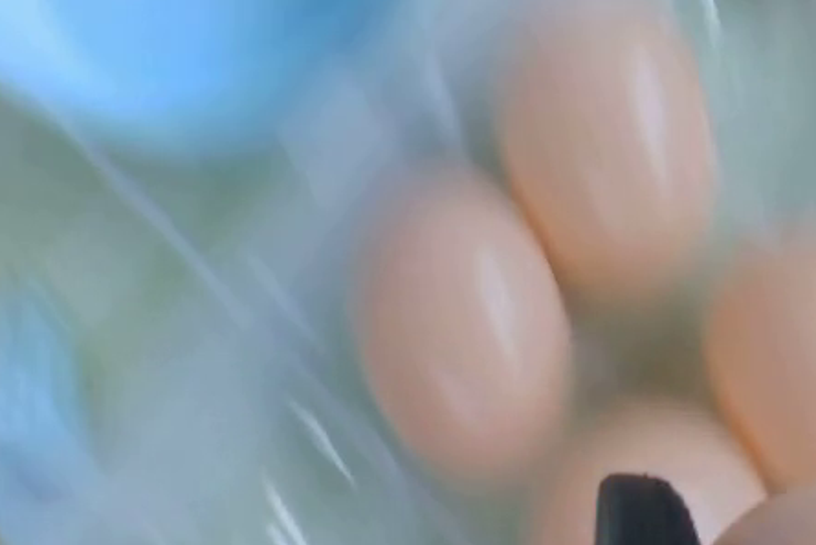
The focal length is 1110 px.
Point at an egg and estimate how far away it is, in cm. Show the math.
Location: (461, 322)
Opposite edges: (406, 198), (521, 473)
Apparent size = sqrt((521 - 406)^2 + (473 - 198)^2) = 298 px
Actual size: about 6.4 cm
Depth = focal length * actual size / apparent size = 1110 * 6.4 / 298 = 23.8 cm
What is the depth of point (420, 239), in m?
0.229
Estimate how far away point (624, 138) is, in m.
0.225
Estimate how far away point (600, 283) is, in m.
0.241
